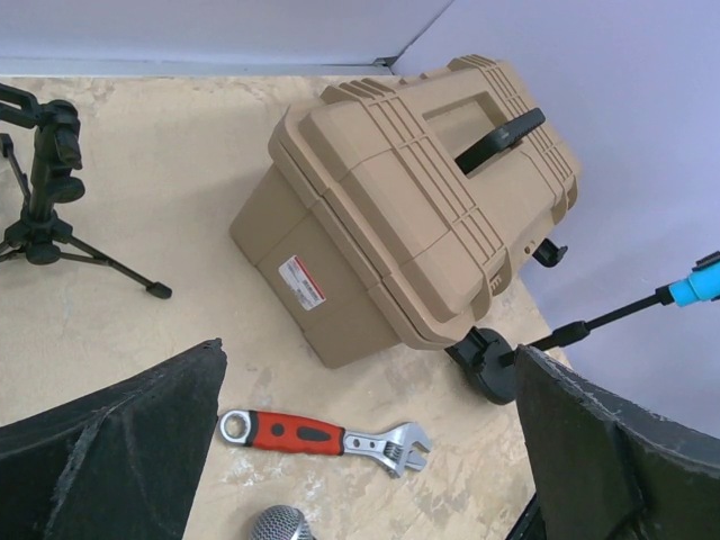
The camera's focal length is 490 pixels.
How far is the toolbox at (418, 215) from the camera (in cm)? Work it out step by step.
Real size ≈ 24.8 cm
Endpoints: (326, 89), (488, 311)
Apparent size = √((488 − 326)² + (311 − 89)²) = 275 px
Distance from the camera = focal length × real size / apparent size = 490 × 24.8 / 275 = 44.2 cm
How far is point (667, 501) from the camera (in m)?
0.065
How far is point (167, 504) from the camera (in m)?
0.108
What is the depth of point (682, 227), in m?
0.739
